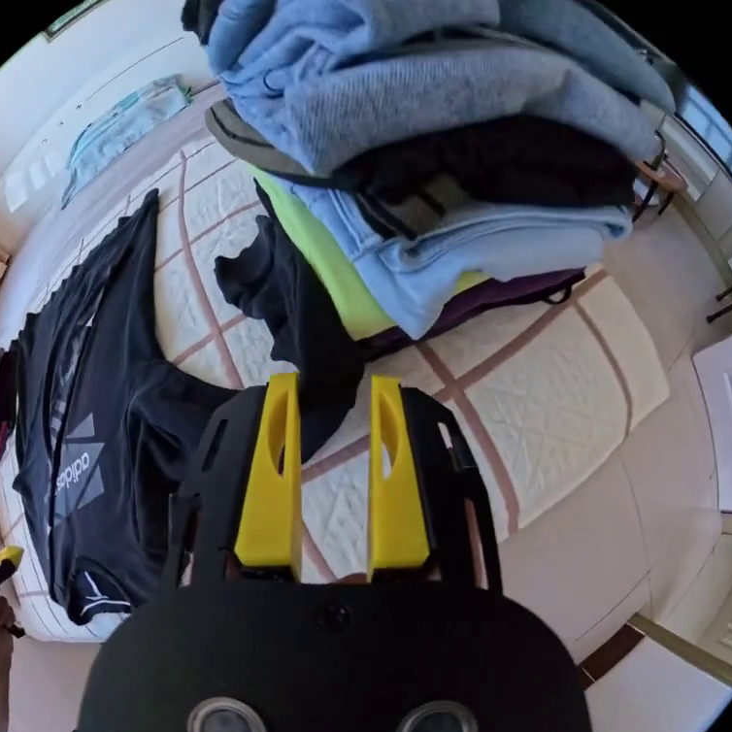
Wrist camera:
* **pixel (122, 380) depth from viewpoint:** 23 cm
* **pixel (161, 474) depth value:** 19 cm
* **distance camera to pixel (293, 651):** 3 cm
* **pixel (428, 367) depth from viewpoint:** 20 cm
